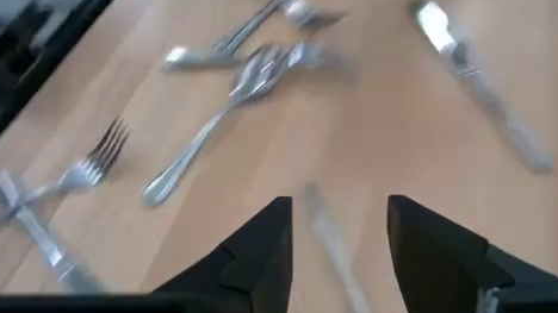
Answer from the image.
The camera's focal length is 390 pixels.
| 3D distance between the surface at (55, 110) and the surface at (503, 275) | 39.6 cm |
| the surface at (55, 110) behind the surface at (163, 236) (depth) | 6.7 cm |
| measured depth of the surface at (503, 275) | 6.1 cm |
